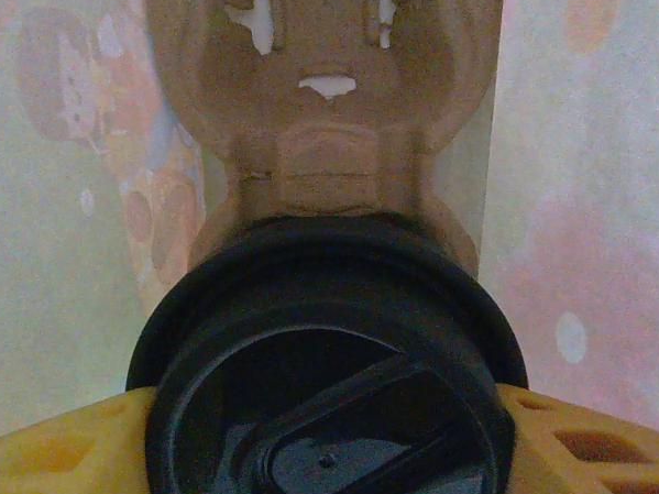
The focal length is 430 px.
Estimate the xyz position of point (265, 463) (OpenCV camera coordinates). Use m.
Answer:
(-0.012, 0.041, 0.081)

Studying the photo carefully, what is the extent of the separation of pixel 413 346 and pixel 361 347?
1.1 cm

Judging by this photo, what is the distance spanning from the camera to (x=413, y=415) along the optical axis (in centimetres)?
7.9

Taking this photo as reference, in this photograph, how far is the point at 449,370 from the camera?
71 mm

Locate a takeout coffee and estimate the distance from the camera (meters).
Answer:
(333, 401), 0.078 meters

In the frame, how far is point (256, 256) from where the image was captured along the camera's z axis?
0.275ft

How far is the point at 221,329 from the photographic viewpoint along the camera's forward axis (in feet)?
0.23

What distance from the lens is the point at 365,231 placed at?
3.31 inches

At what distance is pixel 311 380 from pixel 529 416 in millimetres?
38

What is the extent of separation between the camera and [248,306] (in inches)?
2.86

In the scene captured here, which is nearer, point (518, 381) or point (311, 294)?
point (311, 294)

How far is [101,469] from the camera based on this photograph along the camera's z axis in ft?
0.21

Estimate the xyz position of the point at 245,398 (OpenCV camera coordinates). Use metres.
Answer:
(-0.016, 0.029, 0.081)

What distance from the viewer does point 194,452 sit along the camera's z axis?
7.8cm

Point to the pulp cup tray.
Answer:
[333, 125]

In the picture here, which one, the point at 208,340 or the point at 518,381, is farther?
the point at 518,381
